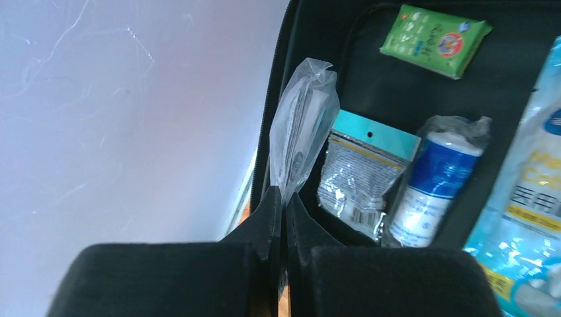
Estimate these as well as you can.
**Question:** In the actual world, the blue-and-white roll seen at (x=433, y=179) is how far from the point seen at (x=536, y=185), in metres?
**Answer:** 0.055 m

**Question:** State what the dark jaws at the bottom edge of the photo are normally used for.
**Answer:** Gripping and holding objects

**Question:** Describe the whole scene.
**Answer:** A dark gripper is closed around a clear plastic bag or wrapper that sticks up in front of it. Beyond it, a black tray or bin holds a small green packet, a clear packet with a teal top and a blue-and-white cylindrical item in clear plastic. A larger light blue printed package is at the right edge, and a plain pale surface fills the left side.

